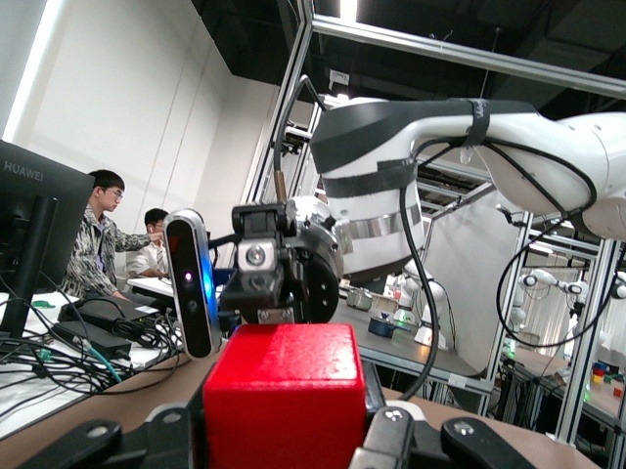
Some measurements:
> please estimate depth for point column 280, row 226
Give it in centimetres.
It's roughly 18.3 centimetres from the lens.
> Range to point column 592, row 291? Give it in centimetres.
Its depth is about 127.4 centimetres.
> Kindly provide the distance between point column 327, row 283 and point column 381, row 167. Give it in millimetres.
153 millimetres
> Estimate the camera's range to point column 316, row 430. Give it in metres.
About 0.111 metres.
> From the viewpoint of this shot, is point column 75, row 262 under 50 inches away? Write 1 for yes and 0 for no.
0
